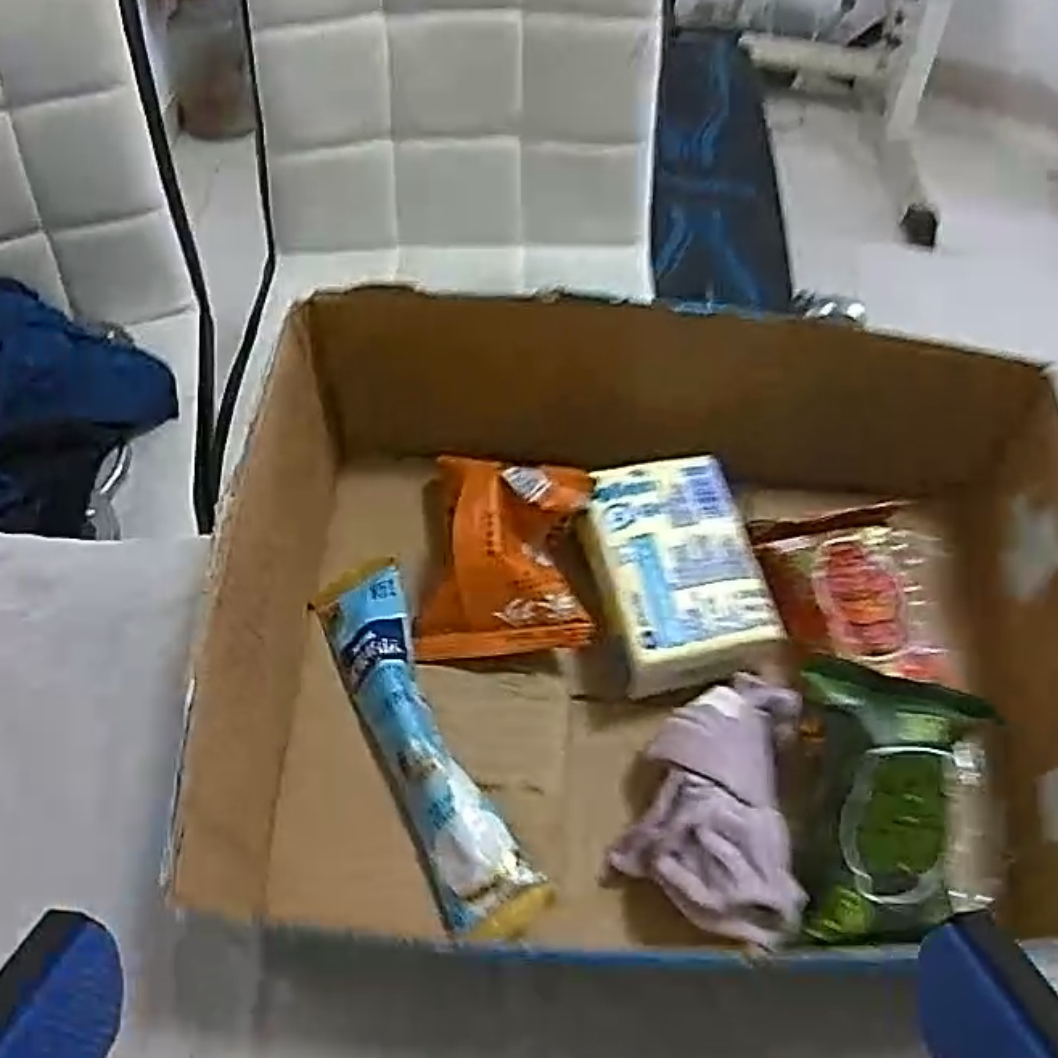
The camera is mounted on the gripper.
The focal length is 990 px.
Would the horizontal pixel coordinate of the centre be smaller than that of the lilac cloth near [717, 809]?
Answer:
Yes
Is it wrong to say the pale yellow tissue pack isn't to the left of the green packet near [894, 809]?
Answer:
Yes
Sweeping the green packet near [894, 809] farther from the orange packet near [508, 560]: fingers go on which side of the green packet near [894, 809], right or left, in the camera view?
Answer:
Left
Would pushing the red packet near [862, 592] toward the orange packet near [508, 560] send it rightward in this image?
Answer:
No
If you convert top-origin pixel y to y-up coordinates using y' = height - y, which has the smaller y', the orange packet near [508, 560] or the long light-blue packet near [428, 761]?
Answer:
The long light-blue packet
